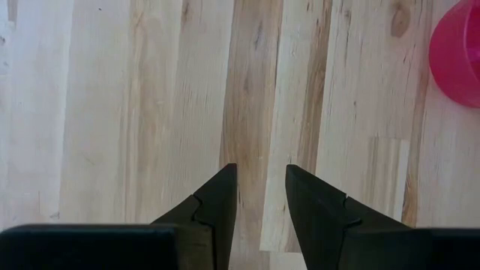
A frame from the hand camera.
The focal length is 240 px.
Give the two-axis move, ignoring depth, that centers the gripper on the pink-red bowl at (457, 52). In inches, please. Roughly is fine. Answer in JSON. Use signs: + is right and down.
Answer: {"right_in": 6, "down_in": -2}
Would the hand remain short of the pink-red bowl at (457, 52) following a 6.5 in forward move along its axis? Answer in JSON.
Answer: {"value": false}
